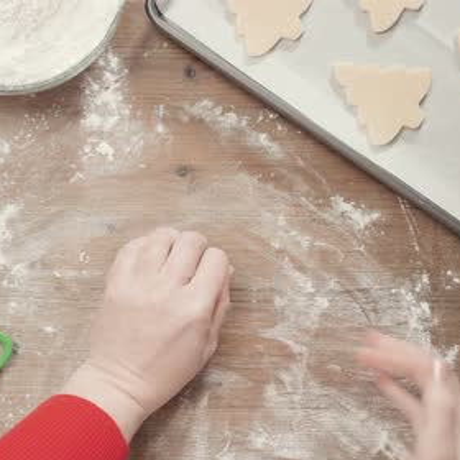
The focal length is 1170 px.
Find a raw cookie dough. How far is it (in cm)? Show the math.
Pixel: (385, 97)
Endpoints: (335, 76), (424, 115)
Size in the image = √((424 - 335)² + (115 - 76)²) = 97 px
Actual size ≈ 7.1 cm
Depth = focal length × actual size / size in the image = 1170 × 7.1 / 97 = 85.6 cm
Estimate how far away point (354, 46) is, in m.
0.865
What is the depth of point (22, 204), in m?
0.859
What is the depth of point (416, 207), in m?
0.853
